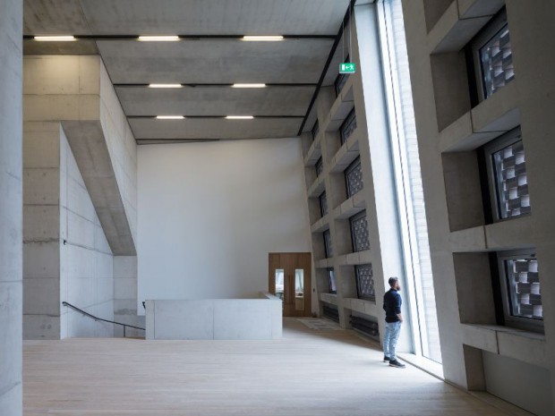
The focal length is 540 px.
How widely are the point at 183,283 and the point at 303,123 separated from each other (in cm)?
737

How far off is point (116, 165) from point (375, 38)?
8576 millimetres

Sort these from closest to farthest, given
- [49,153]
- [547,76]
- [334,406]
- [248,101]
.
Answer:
[547,76]
[334,406]
[49,153]
[248,101]

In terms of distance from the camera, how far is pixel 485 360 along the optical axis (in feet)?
23.2

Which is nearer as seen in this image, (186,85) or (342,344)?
(342,344)

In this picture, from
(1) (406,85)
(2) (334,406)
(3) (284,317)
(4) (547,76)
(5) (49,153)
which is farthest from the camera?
(3) (284,317)

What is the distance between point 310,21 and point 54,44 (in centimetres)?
632

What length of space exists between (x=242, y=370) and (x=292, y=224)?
38.7 ft

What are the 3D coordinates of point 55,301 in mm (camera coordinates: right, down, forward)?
(-5496, 2300, 13234)

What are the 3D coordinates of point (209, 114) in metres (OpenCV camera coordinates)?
(-2.27, -3.09, 17.77)

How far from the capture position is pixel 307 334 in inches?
552

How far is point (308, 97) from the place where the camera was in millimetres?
16531

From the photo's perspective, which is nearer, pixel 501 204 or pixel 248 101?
pixel 501 204

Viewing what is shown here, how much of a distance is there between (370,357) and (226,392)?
12.5ft

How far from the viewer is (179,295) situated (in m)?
19.9

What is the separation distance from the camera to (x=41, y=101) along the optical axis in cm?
1371

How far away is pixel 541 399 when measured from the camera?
5.78m

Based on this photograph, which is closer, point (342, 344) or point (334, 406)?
point (334, 406)

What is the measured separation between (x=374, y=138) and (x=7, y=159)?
24.4 ft

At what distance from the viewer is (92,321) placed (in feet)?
52.3

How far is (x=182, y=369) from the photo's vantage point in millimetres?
8945

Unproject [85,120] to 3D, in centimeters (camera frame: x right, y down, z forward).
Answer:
(-492, -225, 1372)

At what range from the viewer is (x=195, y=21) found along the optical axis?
11.8m
